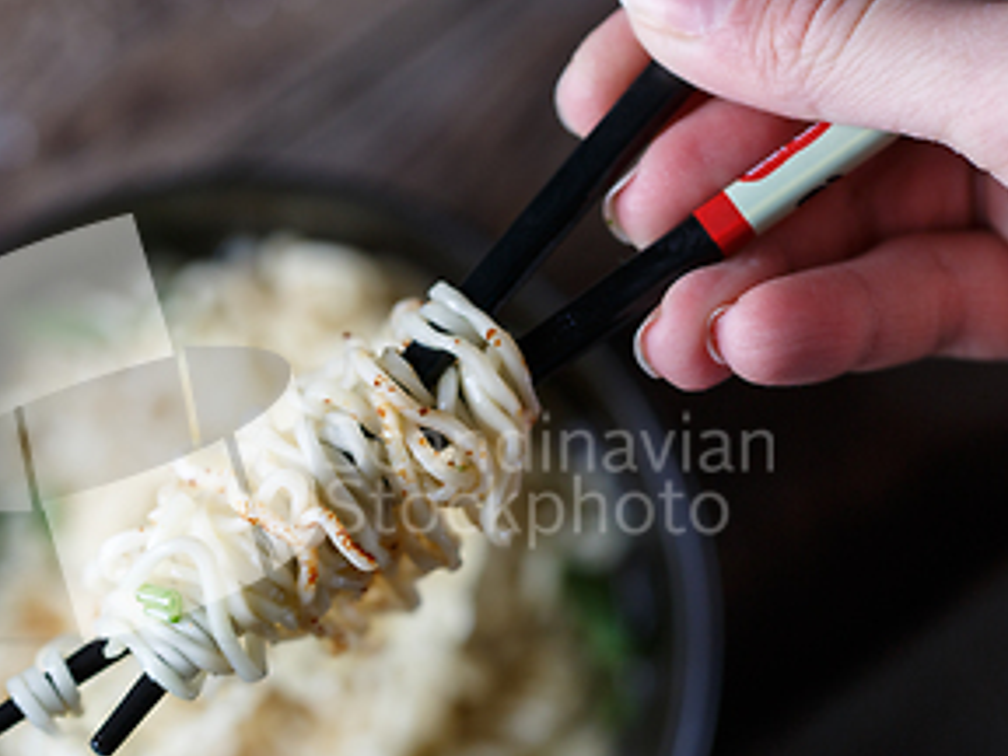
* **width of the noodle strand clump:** 0.028 m
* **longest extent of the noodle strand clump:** 0.078 m
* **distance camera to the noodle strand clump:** 0.206 m
